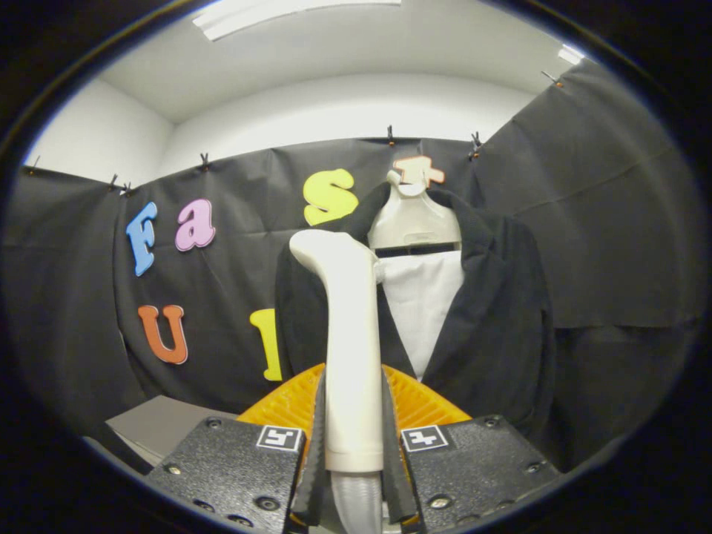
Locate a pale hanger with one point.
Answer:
[411, 215]

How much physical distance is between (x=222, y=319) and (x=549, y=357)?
95.1 centimetres

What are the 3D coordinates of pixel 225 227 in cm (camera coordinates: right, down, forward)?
(-49.4, -17.4, 79.5)

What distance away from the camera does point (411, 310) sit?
0.981ft

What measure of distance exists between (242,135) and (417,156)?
2.649 ft

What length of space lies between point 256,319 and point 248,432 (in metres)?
0.780

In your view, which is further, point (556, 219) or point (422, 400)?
point (556, 219)

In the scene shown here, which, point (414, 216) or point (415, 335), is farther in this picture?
point (414, 216)

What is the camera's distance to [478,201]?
87.4 centimetres

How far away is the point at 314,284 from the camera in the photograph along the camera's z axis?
1.015 feet

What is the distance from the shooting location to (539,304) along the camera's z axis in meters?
0.277

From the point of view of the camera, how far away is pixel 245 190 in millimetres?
815

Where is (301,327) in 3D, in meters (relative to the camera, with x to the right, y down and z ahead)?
(-0.074, 0.094, 0.309)

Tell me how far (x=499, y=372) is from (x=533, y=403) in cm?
11.7

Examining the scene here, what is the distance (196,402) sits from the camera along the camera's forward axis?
70.0 cm

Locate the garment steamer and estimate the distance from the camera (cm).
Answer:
(347, 325), 12.7 cm

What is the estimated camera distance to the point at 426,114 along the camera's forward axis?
2.990 ft

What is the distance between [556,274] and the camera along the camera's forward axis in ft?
1.551

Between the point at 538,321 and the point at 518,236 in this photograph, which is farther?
the point at 518,236

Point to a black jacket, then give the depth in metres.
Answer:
(500, 312), 0.280 metres
